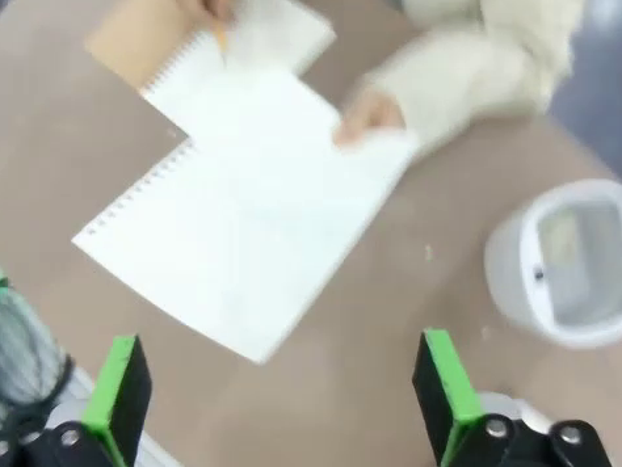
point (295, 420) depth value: 0.500 metres.
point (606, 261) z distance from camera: 0.397 metres.
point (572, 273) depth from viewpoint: 0.455 metres.
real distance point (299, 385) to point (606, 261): 0.343 metres.
